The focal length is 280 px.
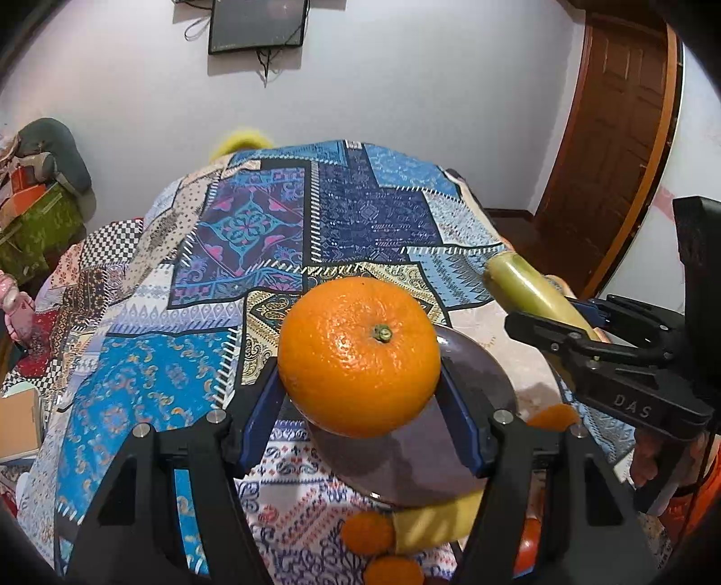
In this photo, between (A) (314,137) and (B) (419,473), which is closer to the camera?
(B) (419,473)

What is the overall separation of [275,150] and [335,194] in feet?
0.62

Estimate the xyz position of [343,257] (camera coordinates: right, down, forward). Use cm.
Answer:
(-2.6, -4.6, 38.5)

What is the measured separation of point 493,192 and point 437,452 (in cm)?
199.2

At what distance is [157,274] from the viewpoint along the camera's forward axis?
31.2 centimetres

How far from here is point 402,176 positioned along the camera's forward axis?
0.53m

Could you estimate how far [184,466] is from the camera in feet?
0.18

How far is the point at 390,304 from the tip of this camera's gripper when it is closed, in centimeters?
4.2

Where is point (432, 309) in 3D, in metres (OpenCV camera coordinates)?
(0.085, 0.023, 0.326)

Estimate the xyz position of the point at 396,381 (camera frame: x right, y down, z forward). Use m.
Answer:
(0.011, 0.030, 0.087)

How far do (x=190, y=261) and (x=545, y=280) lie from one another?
0.41 metres

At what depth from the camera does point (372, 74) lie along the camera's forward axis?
100.8 cm

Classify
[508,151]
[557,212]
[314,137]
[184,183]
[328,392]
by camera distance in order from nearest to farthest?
[328,392] < [184,183] < [314,137] < [508,151] < [557,212]

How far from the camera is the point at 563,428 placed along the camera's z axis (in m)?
0.16

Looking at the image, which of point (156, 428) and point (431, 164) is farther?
point (431, 164)

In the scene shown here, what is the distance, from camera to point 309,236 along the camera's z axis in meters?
0.40

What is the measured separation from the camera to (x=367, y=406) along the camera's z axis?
3.34 inches

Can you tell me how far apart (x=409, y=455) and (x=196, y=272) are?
1.144 ft

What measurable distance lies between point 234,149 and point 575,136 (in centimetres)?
220.8

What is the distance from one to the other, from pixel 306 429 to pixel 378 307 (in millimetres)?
158

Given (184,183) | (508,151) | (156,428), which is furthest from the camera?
(508,151)

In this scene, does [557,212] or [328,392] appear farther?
[557,212]

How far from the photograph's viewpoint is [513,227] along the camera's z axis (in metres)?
1.86

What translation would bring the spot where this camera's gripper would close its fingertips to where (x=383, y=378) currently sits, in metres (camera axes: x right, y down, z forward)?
(0.007, -0.006, -0.044)

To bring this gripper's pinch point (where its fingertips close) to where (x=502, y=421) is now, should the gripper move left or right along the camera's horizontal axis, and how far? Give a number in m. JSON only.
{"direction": "right", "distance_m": 0.043}

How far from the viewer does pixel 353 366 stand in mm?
86

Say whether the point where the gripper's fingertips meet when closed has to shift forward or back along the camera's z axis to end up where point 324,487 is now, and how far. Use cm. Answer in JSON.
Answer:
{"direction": "forward", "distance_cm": 3.6}
